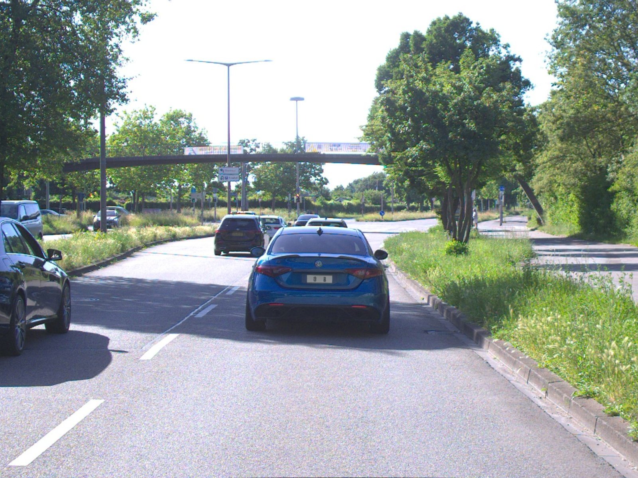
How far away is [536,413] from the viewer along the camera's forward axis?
10.9m

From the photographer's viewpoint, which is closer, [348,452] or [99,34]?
[348,452]

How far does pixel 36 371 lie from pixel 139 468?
5061 mm

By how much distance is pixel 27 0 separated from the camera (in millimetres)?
28089

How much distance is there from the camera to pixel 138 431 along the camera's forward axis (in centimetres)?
980

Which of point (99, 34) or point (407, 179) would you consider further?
point (407, 179)

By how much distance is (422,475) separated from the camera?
26.8 ft

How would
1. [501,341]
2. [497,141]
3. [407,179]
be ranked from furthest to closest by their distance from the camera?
[407,179] > [497,141] > [501,341]

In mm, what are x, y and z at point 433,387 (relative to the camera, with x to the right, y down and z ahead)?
(1043, 1351, 12472)

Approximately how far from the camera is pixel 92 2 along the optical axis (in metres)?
29.0

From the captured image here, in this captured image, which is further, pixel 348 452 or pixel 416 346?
pixel 416 346

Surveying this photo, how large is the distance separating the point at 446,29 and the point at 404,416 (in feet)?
214

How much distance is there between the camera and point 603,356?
11.1 m

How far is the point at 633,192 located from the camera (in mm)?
58990

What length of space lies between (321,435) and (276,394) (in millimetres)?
2213

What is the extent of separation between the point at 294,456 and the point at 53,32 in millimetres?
23045

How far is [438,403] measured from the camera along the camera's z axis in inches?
453

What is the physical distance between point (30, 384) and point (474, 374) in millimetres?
4298

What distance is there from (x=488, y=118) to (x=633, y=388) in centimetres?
2839

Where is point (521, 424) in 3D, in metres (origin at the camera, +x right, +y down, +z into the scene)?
(1.52, 1.38, 10.20)

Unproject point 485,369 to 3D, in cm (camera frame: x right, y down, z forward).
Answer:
(170, 134, 1401)

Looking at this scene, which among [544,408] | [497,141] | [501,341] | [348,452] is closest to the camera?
[348,452]

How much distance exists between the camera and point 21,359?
1404cm
